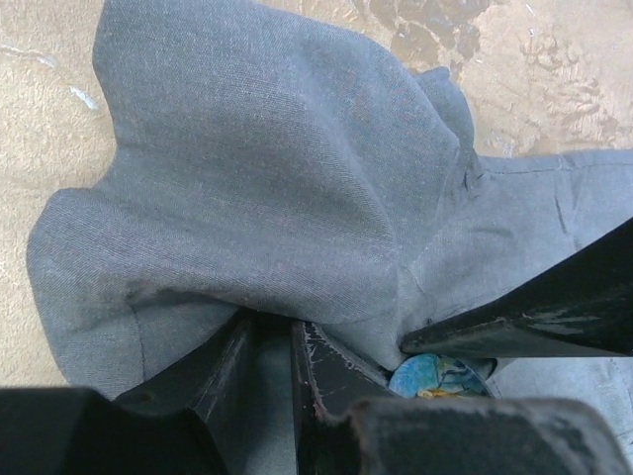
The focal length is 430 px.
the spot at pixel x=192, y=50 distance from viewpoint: 4.7in
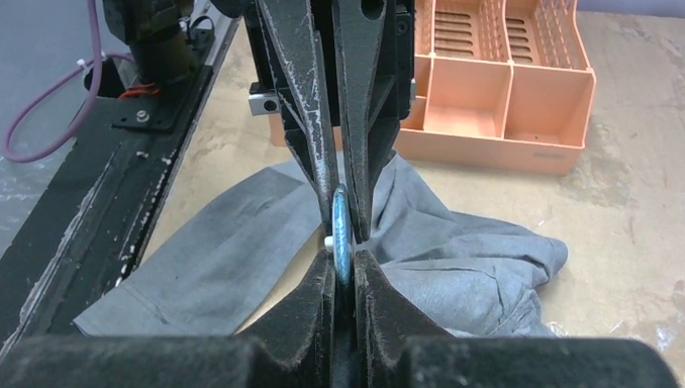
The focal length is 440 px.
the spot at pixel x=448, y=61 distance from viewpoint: 17.6in
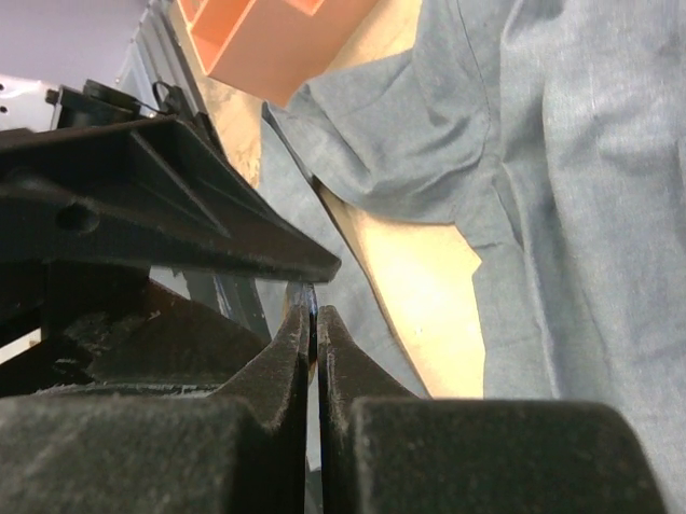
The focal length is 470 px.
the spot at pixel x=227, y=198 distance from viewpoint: 6.3in
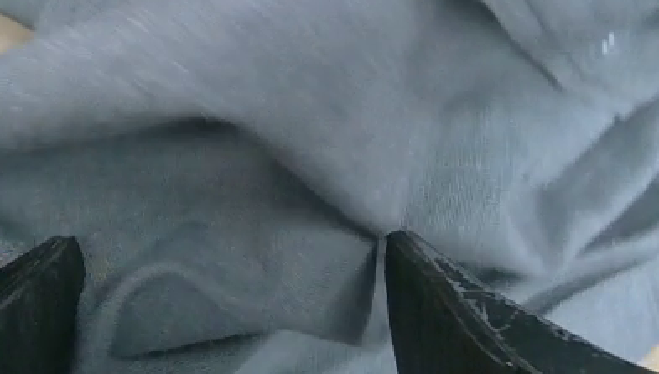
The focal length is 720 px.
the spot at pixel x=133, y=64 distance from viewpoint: 4.8in
